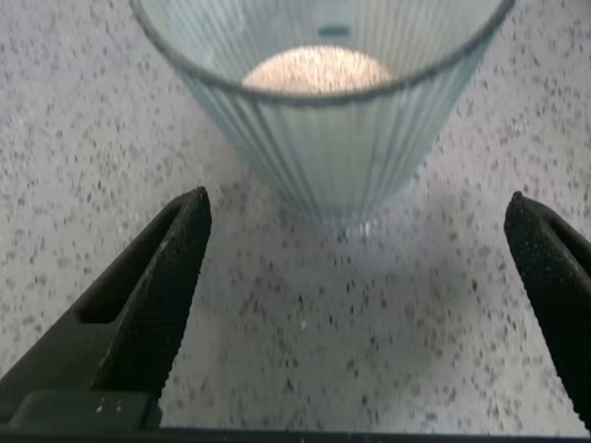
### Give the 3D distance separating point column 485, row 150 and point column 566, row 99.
around 0.047 meters

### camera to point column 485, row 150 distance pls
around 0.174 meters

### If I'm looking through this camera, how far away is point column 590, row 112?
around 0.172 meters

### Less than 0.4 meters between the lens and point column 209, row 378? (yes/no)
yes

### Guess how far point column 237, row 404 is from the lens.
around 0.158 meters

